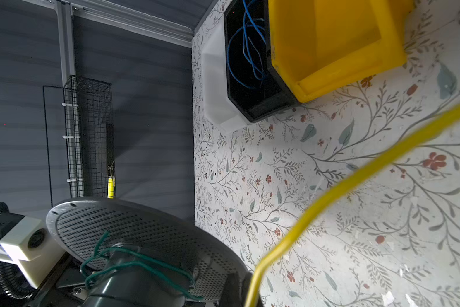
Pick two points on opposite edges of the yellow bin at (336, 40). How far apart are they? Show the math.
Physical span ≈ 13.3 cm
Opposite edges: (271, 51), (403, 51)
Apparent span = 403 − 271 = 132 px
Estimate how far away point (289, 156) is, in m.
0.340
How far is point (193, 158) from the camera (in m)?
0.825
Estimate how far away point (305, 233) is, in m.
0.316
